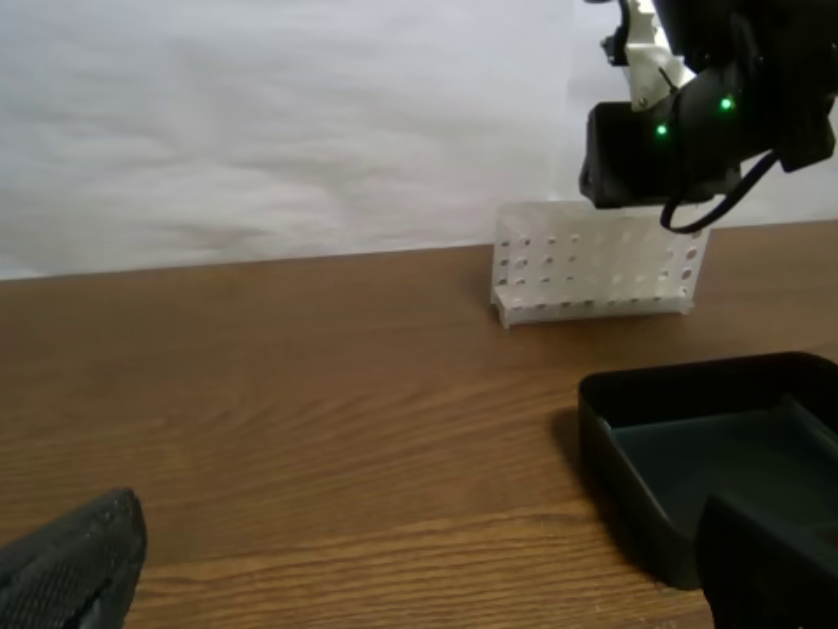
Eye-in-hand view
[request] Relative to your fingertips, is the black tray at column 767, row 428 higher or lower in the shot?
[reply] Higher.
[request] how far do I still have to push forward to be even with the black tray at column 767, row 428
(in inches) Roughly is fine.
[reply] 9 inches.
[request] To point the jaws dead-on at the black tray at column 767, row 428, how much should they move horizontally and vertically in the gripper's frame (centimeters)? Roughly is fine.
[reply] Right 23 centimeters, down 16 centimeters.
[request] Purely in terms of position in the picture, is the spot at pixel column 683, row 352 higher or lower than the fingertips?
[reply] Higher.
